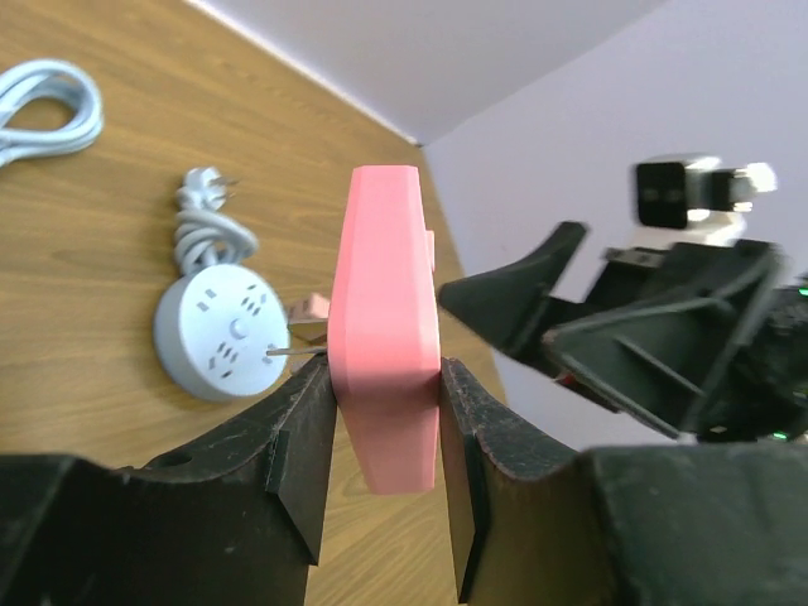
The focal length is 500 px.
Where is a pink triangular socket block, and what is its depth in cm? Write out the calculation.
Position in the image: (383, 314)
Opposite edges: (328, 330), (437, 330)
Size in pixels = 437 - 328 = 109 px
Real size ≈ 2.9 cm
Distance from the camera = focal length * real size / size in pixels = 500 * 2.9 / 109 = 13.3 cm
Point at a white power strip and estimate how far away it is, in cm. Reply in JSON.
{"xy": [220, 318], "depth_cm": 35.2}
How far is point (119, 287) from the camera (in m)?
0.330
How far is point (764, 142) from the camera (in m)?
0.722
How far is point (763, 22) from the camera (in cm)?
72.1
